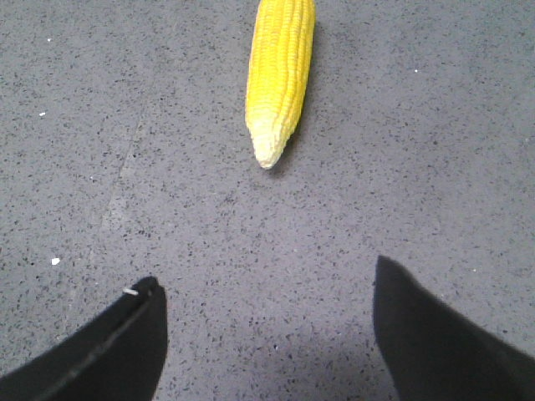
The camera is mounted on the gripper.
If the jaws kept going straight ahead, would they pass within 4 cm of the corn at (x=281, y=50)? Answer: No
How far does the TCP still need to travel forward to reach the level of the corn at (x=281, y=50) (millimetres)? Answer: Around 234 mm
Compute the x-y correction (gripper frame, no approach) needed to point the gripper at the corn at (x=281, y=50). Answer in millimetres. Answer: 8 mm to the right / 61 mm up
